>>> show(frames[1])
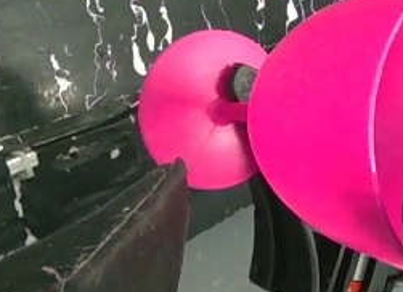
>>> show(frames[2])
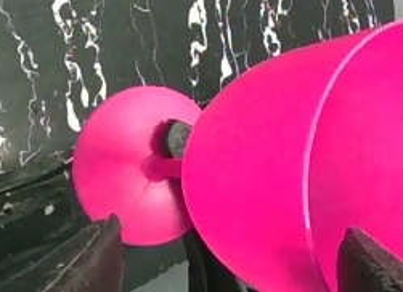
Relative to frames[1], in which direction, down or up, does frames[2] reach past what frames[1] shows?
up
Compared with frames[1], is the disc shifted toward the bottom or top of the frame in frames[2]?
bottom
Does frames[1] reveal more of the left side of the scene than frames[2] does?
yes
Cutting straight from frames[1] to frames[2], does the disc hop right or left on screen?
left
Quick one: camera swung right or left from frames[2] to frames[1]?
left
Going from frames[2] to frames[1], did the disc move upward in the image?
yes
